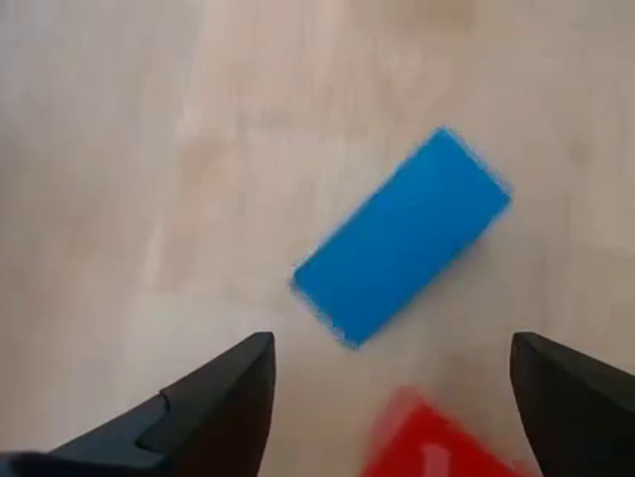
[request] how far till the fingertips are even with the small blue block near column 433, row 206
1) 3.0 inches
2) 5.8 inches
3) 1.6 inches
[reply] 3
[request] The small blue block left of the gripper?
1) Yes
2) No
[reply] 2
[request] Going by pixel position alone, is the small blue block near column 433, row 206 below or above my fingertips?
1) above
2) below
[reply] 1
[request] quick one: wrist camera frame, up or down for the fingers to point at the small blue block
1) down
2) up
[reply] 2
